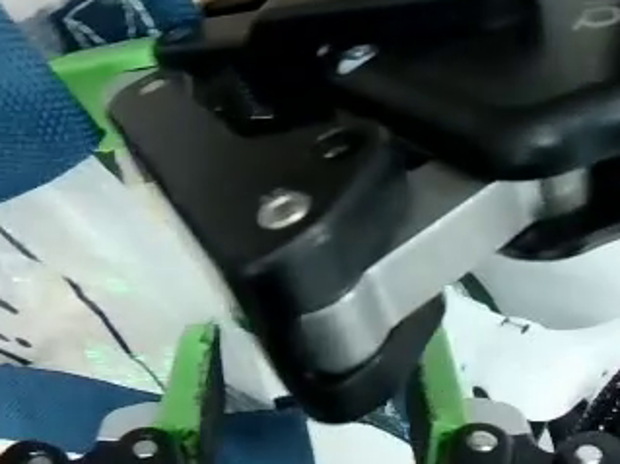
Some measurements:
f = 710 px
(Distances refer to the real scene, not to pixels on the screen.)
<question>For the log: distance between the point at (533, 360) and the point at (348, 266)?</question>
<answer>Approximately 63.4 cm.</answer>
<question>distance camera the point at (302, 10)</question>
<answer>Approximately 10.6 cm.</answer>
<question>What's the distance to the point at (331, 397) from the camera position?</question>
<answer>Approximately 8.4 cm.</answer>
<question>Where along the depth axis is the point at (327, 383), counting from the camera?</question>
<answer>Approximately 8.3 cm.</answer>
